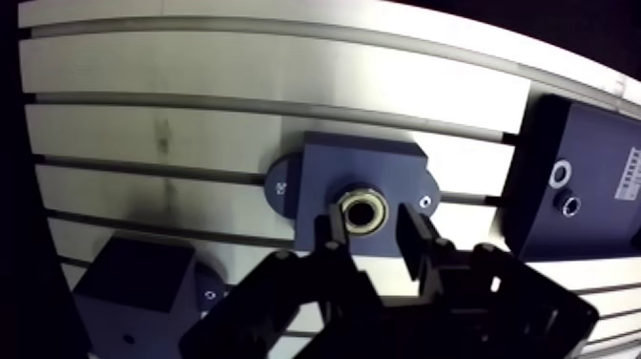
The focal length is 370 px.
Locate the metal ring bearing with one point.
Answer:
(364, 209)

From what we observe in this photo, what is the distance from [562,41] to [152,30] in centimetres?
27.8

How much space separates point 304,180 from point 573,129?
0.678 ft

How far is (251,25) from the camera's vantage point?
20.7cm

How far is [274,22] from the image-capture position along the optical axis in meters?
0.21

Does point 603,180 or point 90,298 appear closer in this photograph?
point 90,298

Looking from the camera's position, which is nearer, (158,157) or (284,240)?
(158,157)

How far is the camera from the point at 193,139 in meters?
0.23

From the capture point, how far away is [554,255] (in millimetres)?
247

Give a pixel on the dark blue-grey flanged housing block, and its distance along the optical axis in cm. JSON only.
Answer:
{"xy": [358, 186], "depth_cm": 21.7}

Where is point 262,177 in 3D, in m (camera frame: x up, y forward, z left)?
(0.004, 0.251, 0.030)

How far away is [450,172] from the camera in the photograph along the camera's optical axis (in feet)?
0.79

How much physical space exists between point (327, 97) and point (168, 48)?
0.341ft

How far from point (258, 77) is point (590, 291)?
0.40 m

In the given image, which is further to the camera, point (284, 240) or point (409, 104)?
point (284, 240)

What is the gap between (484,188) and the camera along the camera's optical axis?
246mm

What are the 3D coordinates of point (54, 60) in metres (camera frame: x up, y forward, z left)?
(0.086, 0.202, 0.177)

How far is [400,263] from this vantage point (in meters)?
0.28

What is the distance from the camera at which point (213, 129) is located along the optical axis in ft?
0.75
